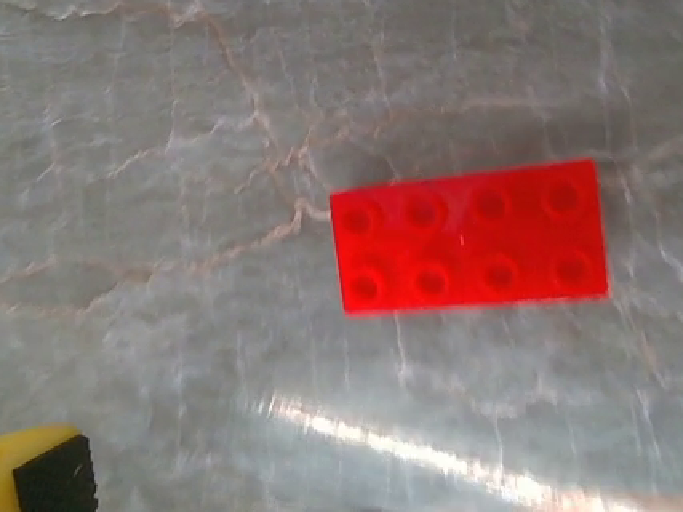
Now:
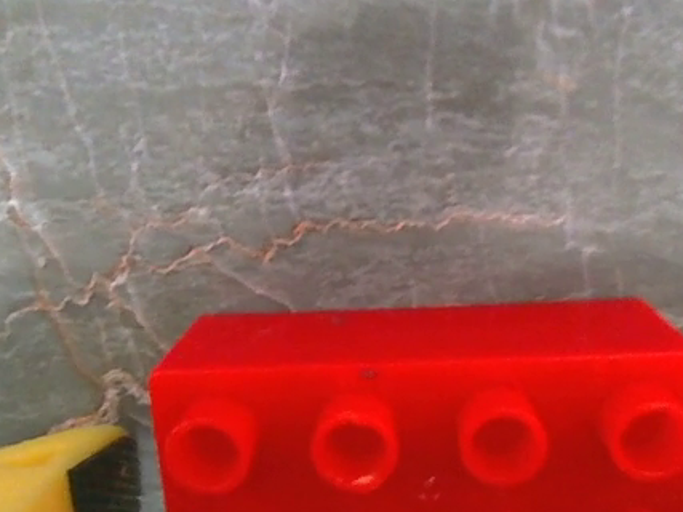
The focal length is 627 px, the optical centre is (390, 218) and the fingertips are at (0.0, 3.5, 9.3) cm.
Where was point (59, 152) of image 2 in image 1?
[277, 87]
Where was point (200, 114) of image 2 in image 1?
[343, 62]
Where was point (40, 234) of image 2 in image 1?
[267, 129]
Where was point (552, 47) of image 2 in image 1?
[515, 11]
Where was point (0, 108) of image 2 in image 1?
[252, 68]
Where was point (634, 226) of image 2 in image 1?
[569, 102]
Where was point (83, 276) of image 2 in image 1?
[286, 149]
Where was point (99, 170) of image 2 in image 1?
[295, 94]
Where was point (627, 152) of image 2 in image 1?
[561, 62]
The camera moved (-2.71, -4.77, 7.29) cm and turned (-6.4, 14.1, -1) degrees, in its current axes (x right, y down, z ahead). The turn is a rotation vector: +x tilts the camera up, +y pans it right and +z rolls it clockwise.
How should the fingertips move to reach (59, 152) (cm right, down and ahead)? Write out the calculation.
Same point in image 1: (277, 87)
Lens distortion: small
With the camera's turn undone = (277, 87) rotated by (6.4, -14.1, 1) degrees = (103, -6)
Shift in y = -6 - 152 = -158 px
Pixels from centre = -6 - 218 = -224 px
Depth = (focal length * move down - pixels from centre * move ahead) / shift = (627 * (-4.77) - (-224) * 7.29) / (-158) = (-2990.79 - (-1632.96)) / (-158) = -1357.83 / (-158) = 8.6 cm
Right of the camera = (x - centre x) * depth / focal length = (59 - 390) * 8.6 / 627 = -4.5 cm
Down from the camera = (y - centre y) * depth / focal length = (152 - 218) * 8.6 / 627 = -0.9 cm
Offset = (right, down, depth) - fingertips = (-4.5, -0.9, 8.6) - (0.0, 3.5, 9.3) = (-4.5, -4.4, -0.7) cm
Between the fingers? no
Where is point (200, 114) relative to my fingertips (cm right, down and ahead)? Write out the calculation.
Same point in image 1: (343, 62)
Lens distortion: small
With the camera's turn undone = (343, 62) rotated by (6.4, -14.1, 1) degrees = (180, -28)
Shift in y = -28 - 114 = -142 px
Pixels from centre = -28 - 218 = -246 px
Depth = (focal length * move down - pixels from centre * move ahead) / shift = (627 * (-4.77) - (-246) * 7.29) / (-142) = (-2990.79 - (-1793.34)) / (-142) = -1197.45 / (-142) = 8.4 cm
Right of the camera = (x - centre x) * depth / focal length = (200 - 390) * 8.4 / 627 = -2.5 cm
Down from the camera = (y - centre y) * depth / focal length = (114 - 218) * 8.4 / 627 = -1.4 cm
Offset = (right, down, depth) - fingertips = (-2.5, -1.4, 8.4) - (0.0, 3.5, 9.3) = (-2.5, -4.9, -0.9) cm
Between the fingers? no
